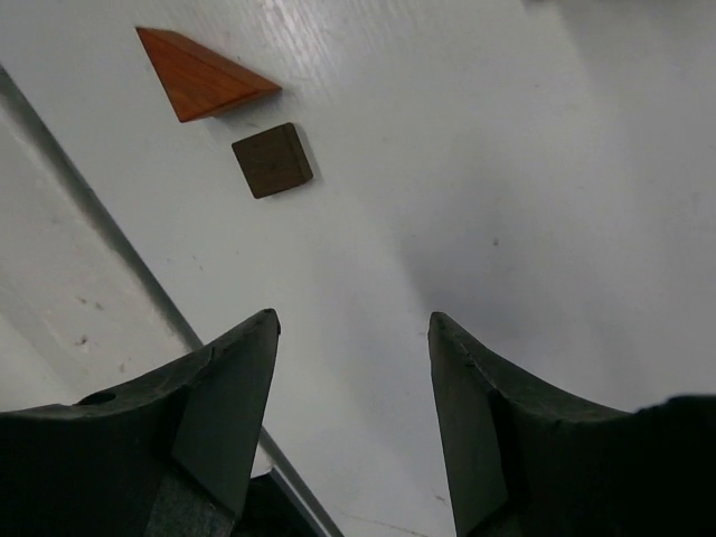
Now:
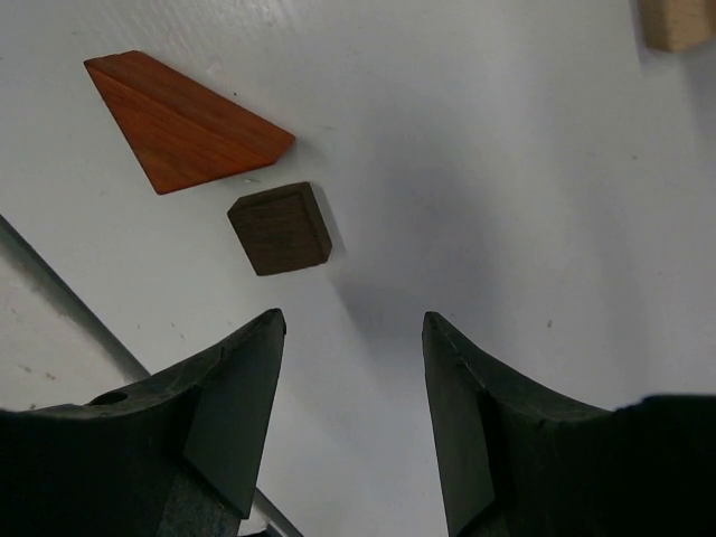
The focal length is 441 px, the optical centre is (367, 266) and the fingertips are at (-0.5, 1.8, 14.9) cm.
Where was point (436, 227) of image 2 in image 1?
[391, 155]
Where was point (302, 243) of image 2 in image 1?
[286, 166]
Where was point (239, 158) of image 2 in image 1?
[236, 89]
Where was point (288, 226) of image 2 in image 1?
[276, 152]
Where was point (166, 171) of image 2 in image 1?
[185, 102]
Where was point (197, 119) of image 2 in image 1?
[208, 63]
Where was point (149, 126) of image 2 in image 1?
[175, 69]
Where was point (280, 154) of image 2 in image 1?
[266, 92]
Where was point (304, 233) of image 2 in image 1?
[288, 158]
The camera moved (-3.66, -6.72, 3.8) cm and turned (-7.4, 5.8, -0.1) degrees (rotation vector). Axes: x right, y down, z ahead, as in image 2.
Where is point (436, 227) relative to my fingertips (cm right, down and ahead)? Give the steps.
Match in image 1: (391, 155)
Lens distortion: small
Without the rotation = (391, 155) rotated by (7.4, -5.8, 0.1) degrees = (347, 92)
Disparity in y = 92 - 227 = -135 px
Pixels from centre = 92 - 266 = -174 px
Depth = (focal length * move down - pixels from centre * move ahead) / disparity = (441 * (-6.72) - (-174) * 3.8) / (-135) = (-2963.52 - (-661.2)) / (-135) = -2302.32 / (-135) = 17.1 cm
Right of the camera = (x - centre x) * depth / focal length = (436 - 367) * 17.1 / 441 = 2.7 cm
Down from the camera = (y - centre y) * depth / focal length = (227 - 266) * 17.1 / 441 = -1.5 cm
From the fingertips = (right, down, depth) - fingertips = (2.7, -1.5, 17.1) - (-0.5, 1.8, 14.9) = (3.2, -3.3, 2.2) cm
If I closed now, would that point be between the fingertips? no
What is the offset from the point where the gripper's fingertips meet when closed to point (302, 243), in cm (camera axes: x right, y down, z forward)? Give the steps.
Match in image 1: (286, 166)
Lens distortion: small
Without the rotation = (286, 166) rotated by (7.4, -5.8, 0.1) degrees = (235, 100)
Disparity in y = 100 - 243 = -143 px
Pixels from centre = 100 - 266 = -166 px
Depth = (focal length * move down - pixels from centre * move ahead) / disparity = (441 * (-6.72) - (-166) * 3.8) / (-143) = (-2963.52 - (-630.8)) / (-143) = -2332.72 / (-143) = 16.3 cm
Right of the camera = (x - centre x) * depth / focal length = (302 - 367) * 16.3 / 441 = -2.4 cm
Down from the camera = (y - centre y) * depth / focal length = (243 - 266) * 16.3 / 441 = -0.9 cm
From the fingertips = (right, down, depth) - fingertips = (-2.4, -0.9, 16.3) - (-0.5, 1.8, 14.9) = (-1.9, -2.7, 1.4) cm
If I closed now, would that point be between the fingertips? no
